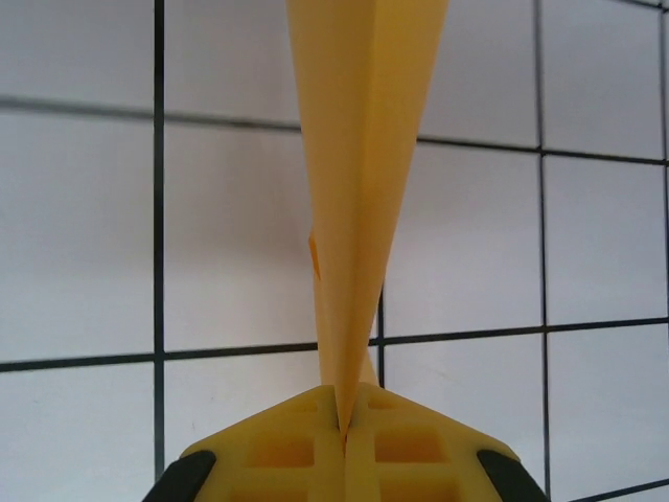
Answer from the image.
What is the depth value of the spot at pixel x=522, y=37?
0.230 meters

Distance of the spot at pixel x=38, y=478 from the lens?
0.157 meters

How far into the scene is the spot at pixel x=576, y=455, counting from the camera?
0.236 meters

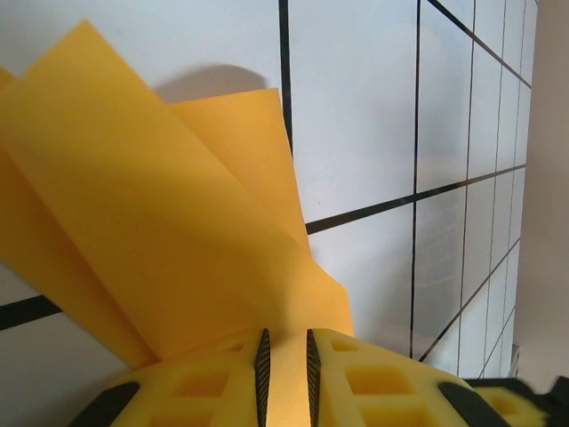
What is the depth value of the spot at pixel x=223, y=252?
0.083 meters

Distance of the spot at pixel x=460, y=81 from the lens?
0.225 meters

How far into the scene is the spot at pixel x=292, y=96, counting from the camera?
0.104 meters

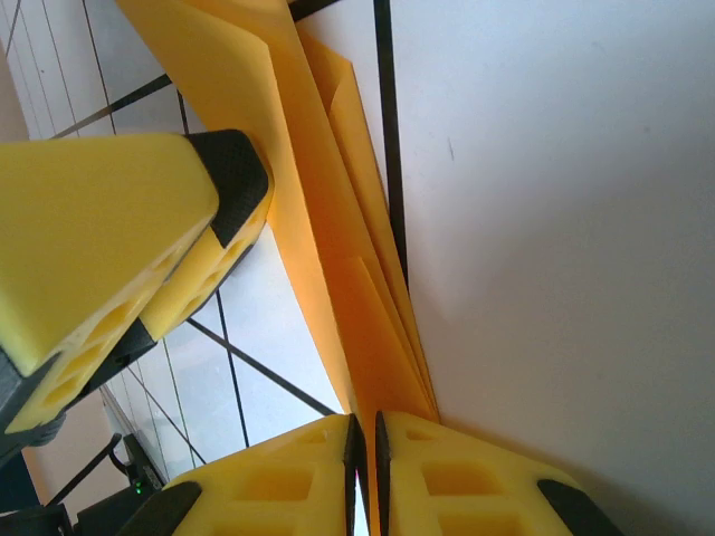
What is the depth value of the spot at pixel x=539, y=412?
0.071 meters

Distance of the spot at pixel x=217, y=101 from the lens?
0.105 meters

How far into the scene is the spot at pixel x=457, y=118, counting from the camera?
0.068 meters

